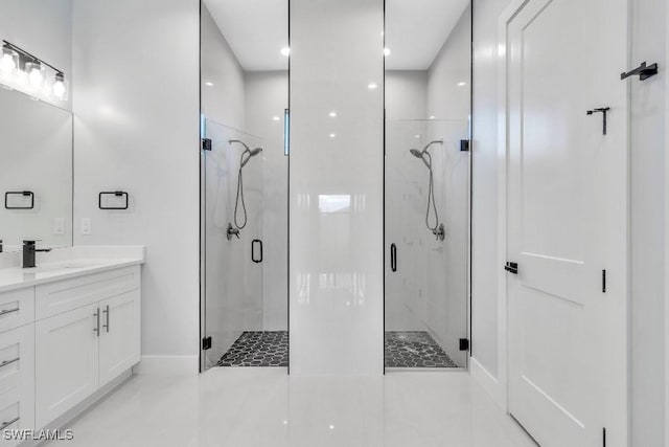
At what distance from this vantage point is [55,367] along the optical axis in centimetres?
191

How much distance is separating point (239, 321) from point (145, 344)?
80cm

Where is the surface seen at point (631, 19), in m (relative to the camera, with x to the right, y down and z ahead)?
(1.09, -0.74, 1.26)

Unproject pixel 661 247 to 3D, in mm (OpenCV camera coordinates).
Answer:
(1090, 80, 1147)

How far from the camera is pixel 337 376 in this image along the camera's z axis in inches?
107

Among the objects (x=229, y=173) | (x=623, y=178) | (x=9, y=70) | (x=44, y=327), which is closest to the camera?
(x=623, y=178)

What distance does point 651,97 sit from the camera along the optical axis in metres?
1.19

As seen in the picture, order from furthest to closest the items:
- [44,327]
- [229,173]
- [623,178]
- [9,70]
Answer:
[229,173] > [9,70] > [44,327] > [623,178]

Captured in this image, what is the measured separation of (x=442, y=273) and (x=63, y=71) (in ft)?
11.4

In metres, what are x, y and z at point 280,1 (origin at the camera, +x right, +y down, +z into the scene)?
(-0.44, -1.80, 2.79)

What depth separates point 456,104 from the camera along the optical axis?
2963 mm

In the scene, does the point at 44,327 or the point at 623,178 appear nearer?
the point at 623,178

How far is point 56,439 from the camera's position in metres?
1.90

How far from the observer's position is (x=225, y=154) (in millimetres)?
3051

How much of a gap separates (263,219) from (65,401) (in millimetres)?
1962

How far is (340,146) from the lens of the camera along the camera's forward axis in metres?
2.79

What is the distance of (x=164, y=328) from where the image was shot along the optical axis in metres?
2.78

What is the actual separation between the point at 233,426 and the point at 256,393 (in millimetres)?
418

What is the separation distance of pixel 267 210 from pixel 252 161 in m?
0.49

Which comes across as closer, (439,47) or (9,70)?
(9,70)

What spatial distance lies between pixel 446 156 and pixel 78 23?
10.6ft

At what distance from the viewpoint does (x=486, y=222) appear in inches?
98.4
